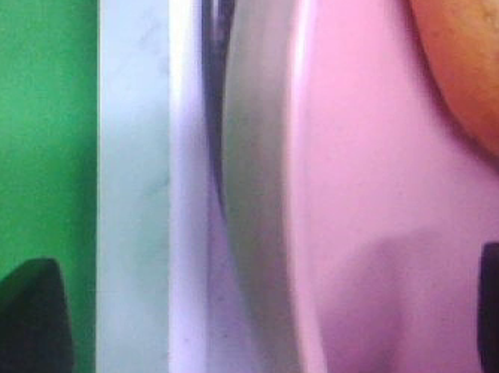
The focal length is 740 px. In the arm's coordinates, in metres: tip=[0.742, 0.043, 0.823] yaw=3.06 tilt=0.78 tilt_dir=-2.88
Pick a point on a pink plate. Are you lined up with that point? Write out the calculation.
Pink plate: pixel (363, 209)
Spot straight below the gripper: (208, 280)
Error right in the picture ≈ 0.036 m
Error up in the picture ≈ 0.007 m
Picture right, in the arm's axes = (cos(yaw), sin(yaw)) = (cos(3.06), sin(3.06)) = (-0.997, 0.082)
Picture up, in the arm's axes = (-sin(yaw), cos(yaw)) = (-0.082, -0.997)
Move = error right * picture right + error up * picture up = 0.036 * (-0.997, 0.082) + 0.007 * (-0.082, -0.997) = (-0.036, -0.004) m
Goal = tip + move = (0.742, 0.043) + (-0.036, -0.004) = (0.706, 0.039) m
Distance to move = sqrt((-0.036)^2 + (-0.004)^2) = 0.036 m
Lined up (within 0.02 m)? 0.036 >= 0.02, so no
